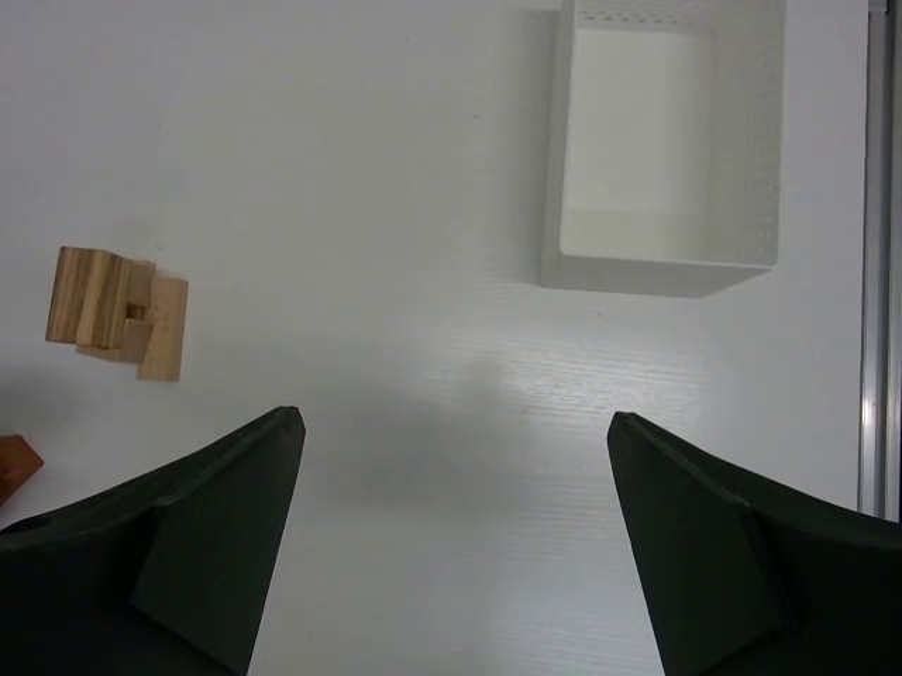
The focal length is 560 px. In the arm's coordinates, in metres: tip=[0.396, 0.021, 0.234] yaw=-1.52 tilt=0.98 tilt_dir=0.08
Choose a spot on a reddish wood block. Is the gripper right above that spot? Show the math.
Reddish wood block: pixel (20, 461)
Spot straight below the gripper: (472, 417)
Offset right in the picture ≈ -0.319 m
Offset up in the picture ≈ -0.028 m
Picture right, in the arm's axes = (cos(yaw), sin(yaw)) = (cos(-1.52), sin(-1.52)) = (0.051, -0.999)
Picture up, in the arm's axes = (-sin(yaw), cos(yaw)) = (0.999, 0.051)
Move = offset right * picture right + offset up * picture up = -0.319 * (0.051, -0.999) + (-0.028) * (0.999, 0.051) = (-0.044, 0.317) m
Target = tip + move = (0.396, 0.021) + (-0.044, 0.317) = (0.352, 0.338) m
Length of the move = sqrt((-0.044)^2 + 0.317^2) = 0.320 m
Lined up (within 0.02 m)? 0.320 >= 0.02, so no
